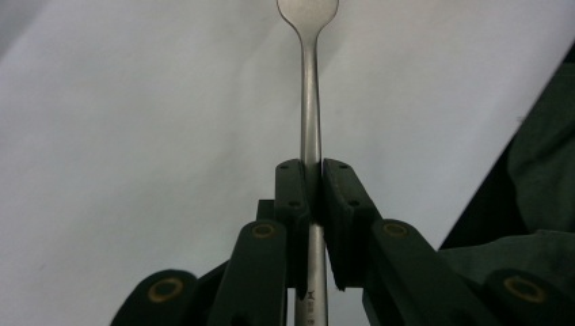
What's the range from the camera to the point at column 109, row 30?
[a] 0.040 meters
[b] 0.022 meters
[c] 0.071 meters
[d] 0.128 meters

[d] 0.128 meters

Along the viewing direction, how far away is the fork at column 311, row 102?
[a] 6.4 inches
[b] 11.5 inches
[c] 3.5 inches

[c] 3.5 inches

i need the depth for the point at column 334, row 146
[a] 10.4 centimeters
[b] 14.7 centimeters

[b] 14.7 centimeters

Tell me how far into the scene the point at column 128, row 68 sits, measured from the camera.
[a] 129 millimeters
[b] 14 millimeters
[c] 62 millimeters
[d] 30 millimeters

[a] 129 millimeters

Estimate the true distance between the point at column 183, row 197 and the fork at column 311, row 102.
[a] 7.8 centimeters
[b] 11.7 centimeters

[a] 7.8 centimeters

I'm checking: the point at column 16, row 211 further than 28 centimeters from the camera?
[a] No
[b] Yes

[a] No

